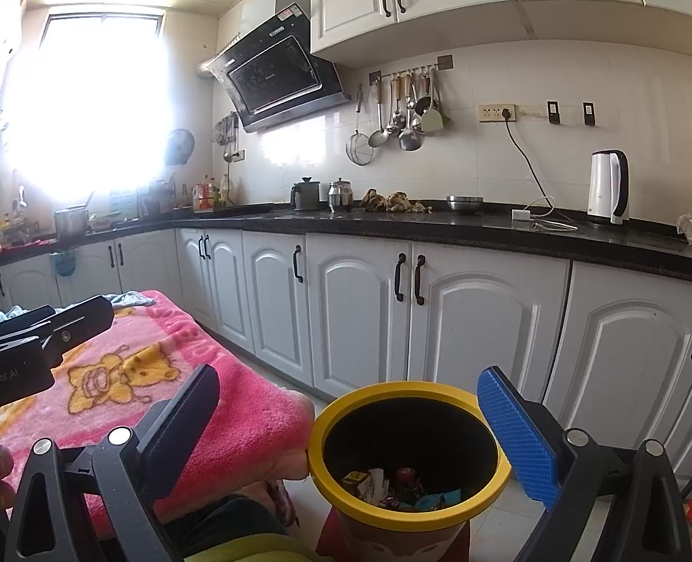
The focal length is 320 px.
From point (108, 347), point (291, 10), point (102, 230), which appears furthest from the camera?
point (102, 230)

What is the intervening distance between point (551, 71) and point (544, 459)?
134.8cm

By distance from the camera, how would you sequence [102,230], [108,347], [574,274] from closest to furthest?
[108,347] → [574,274] → [102,230]

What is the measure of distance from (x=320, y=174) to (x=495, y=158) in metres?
0.949

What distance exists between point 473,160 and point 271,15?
1.325m

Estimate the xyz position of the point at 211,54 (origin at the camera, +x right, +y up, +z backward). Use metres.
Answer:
(-1.230, 2.062, -2.188)

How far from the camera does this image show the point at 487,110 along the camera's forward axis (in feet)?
3.446

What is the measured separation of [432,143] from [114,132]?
2251mm

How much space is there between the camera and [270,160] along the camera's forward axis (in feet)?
6.373

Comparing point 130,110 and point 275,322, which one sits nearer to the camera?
point 275,322

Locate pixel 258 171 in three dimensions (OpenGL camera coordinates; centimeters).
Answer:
(-59.7, 74.8, -204.4)

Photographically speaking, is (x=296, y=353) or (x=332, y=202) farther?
(x=332, y=202)

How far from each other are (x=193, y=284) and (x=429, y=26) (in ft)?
5.943

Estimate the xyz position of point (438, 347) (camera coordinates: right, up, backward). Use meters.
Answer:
(0.242, -0.173, -0.802)

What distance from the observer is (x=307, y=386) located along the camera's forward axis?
1.257 m

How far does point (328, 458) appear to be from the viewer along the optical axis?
38.9 centimetres

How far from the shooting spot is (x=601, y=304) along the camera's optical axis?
50.8cm

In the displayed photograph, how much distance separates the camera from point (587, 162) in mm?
845

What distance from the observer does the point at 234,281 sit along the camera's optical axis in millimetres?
1430

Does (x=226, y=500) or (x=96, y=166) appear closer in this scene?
(x=226, y=500)

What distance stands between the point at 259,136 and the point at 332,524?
2.165 metres

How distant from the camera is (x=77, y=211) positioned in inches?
52.48

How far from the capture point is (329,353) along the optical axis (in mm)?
1096
